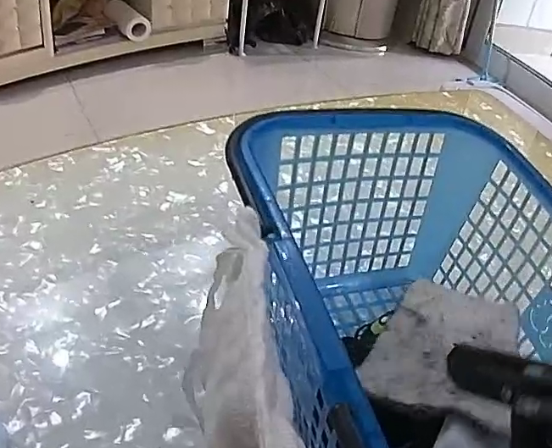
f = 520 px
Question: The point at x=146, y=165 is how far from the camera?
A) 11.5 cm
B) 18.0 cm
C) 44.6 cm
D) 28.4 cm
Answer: C

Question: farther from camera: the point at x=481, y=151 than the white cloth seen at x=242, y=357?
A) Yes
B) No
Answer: A

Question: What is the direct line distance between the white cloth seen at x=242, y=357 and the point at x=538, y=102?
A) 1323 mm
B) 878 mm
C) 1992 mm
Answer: C

